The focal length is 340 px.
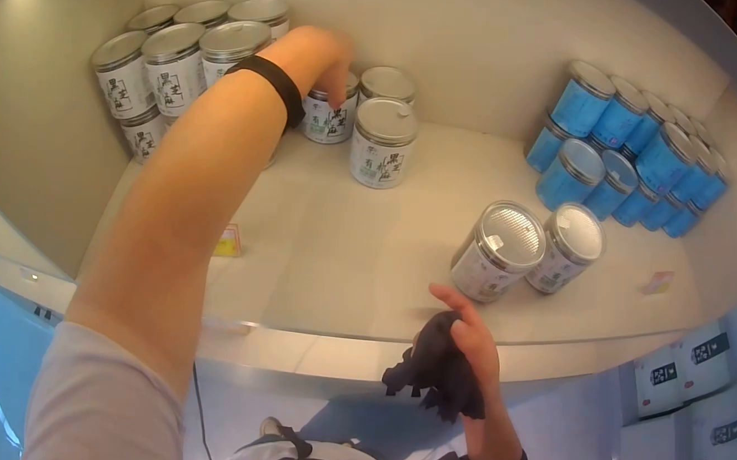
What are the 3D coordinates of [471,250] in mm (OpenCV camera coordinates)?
(112, 22, 360)

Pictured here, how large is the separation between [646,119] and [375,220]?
0.494 m

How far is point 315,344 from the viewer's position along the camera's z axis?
2.271ft

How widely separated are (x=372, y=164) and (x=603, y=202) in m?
0.386

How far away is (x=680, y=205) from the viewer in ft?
1.449

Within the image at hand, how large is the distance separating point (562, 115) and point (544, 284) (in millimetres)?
260

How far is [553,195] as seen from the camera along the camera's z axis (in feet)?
1.561

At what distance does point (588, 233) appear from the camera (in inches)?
13.97

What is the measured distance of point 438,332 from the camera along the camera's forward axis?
1.031 feet

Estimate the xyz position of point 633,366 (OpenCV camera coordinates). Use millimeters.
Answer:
(1559, 806, 1443)

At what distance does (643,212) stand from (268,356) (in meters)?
0.780

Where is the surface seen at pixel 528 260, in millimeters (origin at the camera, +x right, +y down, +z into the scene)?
(169, 32, 334)

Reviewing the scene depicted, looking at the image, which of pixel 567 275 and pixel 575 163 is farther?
pixel 575 163

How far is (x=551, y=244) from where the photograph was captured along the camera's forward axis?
1.200 feet

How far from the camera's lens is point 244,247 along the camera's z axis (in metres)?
0.406

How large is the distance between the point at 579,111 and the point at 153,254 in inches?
21.30

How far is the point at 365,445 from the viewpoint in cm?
131.4

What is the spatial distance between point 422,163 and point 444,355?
0.305 metres

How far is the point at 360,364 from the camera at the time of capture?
70.9cm
